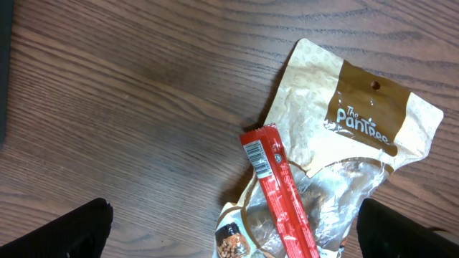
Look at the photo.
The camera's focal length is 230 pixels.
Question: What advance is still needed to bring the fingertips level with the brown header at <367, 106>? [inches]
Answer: 4.4 inches

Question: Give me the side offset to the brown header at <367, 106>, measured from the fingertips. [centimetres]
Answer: 11.5 centimetres right

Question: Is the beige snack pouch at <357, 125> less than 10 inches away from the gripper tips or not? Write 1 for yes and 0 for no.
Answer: 1

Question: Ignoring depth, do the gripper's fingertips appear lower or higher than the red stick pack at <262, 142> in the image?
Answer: lower

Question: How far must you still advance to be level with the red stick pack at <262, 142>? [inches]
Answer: 4.2 inches

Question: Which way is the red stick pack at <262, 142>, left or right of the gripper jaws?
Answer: right

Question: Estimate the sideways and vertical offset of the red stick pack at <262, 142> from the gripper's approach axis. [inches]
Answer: 1.1 inches right, then 1.1 inches down

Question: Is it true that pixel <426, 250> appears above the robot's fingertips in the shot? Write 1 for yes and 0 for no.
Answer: 0

